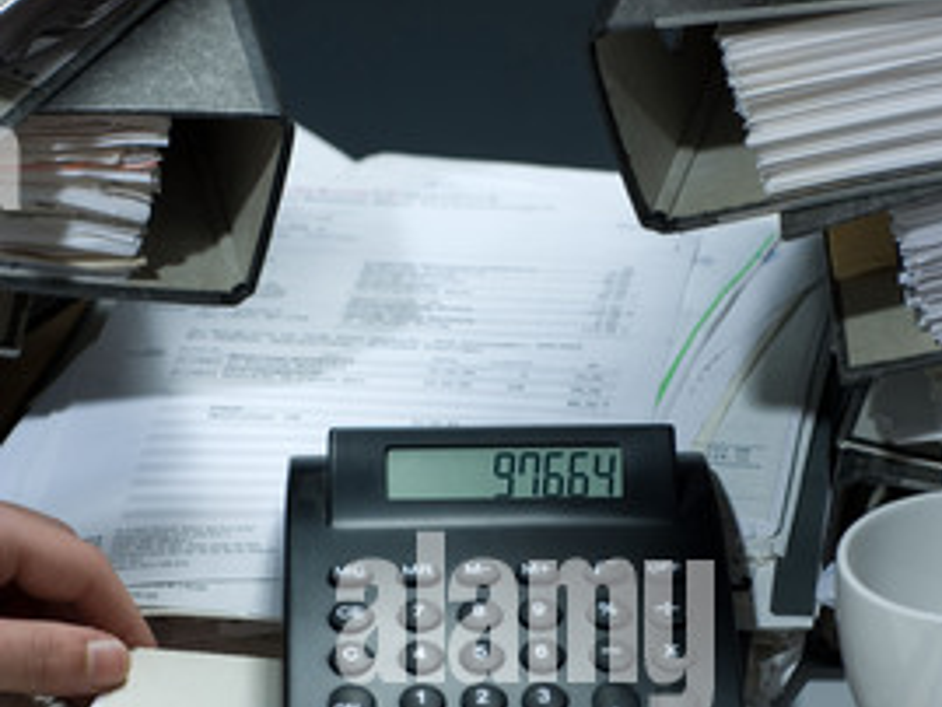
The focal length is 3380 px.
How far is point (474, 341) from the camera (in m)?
1.40
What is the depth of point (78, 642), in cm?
119.9
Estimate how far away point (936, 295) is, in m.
1.23
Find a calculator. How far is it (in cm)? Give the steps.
Position in the image: (513, 631)
Opposite edges: (285, 558), (740, 705)
Apparent size = √((740 - 285)² + (705 - 558)²) = 478 px
Actual size ≈ 16.7 cm
Distance = focal length × actual size / apparent size = 3380 × 16.7 / 478 = 118.1 cm
